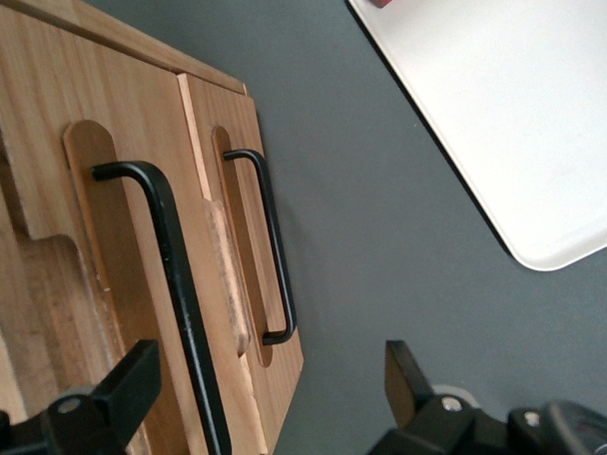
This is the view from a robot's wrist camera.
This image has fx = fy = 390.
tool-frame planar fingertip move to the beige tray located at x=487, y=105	Right by 20.1 cm / up by 13.3 cm.
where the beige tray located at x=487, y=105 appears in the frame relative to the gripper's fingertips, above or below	Above.
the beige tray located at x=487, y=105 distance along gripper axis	24.3 cm.
